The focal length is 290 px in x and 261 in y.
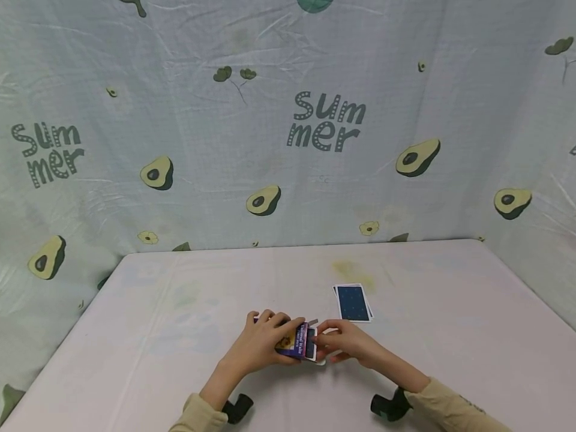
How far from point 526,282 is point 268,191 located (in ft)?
1.995

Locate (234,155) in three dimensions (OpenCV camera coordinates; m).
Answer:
(-0.123, -0.154, 0.651)

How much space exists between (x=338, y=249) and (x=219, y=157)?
410mm

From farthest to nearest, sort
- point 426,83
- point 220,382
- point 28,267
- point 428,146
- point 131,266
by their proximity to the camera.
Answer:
point 131,266, point 428,146, point 426,83, point 28,267, point 220,382

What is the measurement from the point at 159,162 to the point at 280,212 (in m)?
0.324

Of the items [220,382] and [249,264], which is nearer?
[220,382]

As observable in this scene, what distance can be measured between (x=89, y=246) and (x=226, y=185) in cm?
38.3

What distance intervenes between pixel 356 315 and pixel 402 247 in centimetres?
27.4

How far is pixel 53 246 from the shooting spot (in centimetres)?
54.6

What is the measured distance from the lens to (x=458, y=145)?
0.657 metres

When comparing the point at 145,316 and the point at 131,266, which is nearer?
the point at 145,316

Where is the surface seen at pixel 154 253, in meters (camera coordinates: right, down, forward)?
(-0.387, 0.120, 0.801)

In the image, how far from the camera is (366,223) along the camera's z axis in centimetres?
78.2

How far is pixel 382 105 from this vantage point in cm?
59.6

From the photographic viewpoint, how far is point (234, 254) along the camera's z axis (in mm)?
797

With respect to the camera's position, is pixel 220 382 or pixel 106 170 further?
pixel 106 170

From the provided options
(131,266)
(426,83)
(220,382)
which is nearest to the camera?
(220,382)

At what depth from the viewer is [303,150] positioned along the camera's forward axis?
0.651 m

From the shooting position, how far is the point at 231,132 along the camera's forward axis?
2.032ft

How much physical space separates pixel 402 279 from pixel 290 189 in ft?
1.140

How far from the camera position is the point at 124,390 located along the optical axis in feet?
1.568

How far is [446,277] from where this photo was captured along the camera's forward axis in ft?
2.240

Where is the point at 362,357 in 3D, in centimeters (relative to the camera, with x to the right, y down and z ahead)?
(11.1, 23.7, 44.3)
